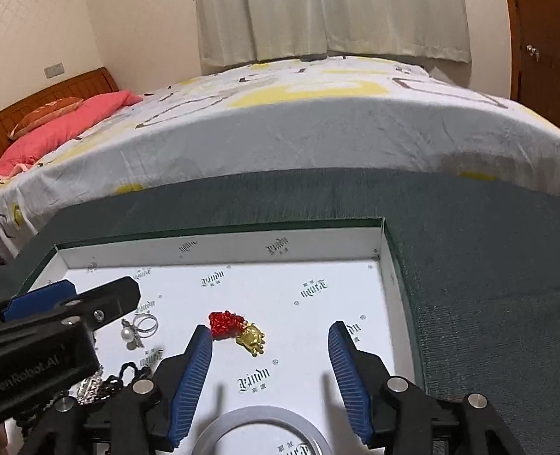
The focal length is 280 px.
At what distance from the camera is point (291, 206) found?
0.997 ft

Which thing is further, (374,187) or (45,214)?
(45,214)

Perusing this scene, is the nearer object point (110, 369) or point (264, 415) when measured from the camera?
point (264, 415)

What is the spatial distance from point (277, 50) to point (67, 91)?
4.590 feet

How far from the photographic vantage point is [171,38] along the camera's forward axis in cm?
152.3

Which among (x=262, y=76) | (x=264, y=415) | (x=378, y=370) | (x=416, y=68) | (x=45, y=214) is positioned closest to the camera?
(x=378, y=370)

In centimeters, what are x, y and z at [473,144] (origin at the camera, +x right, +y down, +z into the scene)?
(26.6, -12.4, 31.4)

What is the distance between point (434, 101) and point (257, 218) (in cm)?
28.7

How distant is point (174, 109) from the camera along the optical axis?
0.628 metres

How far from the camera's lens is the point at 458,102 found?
1.052ft

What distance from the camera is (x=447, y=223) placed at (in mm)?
238

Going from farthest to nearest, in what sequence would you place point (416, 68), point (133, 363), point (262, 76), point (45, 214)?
point (416, 68)
point (262, 76)
point (45, 214)
point (133, 363)

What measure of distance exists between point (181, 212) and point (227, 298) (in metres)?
0.185

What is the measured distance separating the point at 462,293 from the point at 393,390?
0.457 feet

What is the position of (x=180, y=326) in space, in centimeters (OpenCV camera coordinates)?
(-6.8, 6.6, 17.5)

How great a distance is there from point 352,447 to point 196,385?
0.082m

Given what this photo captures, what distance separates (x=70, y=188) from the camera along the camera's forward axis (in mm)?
508

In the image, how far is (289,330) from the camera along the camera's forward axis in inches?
6.36

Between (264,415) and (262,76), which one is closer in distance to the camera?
(264,415)

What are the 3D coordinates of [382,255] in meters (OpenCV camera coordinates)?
(0.071, 0.018, 0.187)

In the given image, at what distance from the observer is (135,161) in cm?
44.9

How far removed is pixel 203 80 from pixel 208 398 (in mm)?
1520

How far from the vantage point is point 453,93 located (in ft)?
1.298
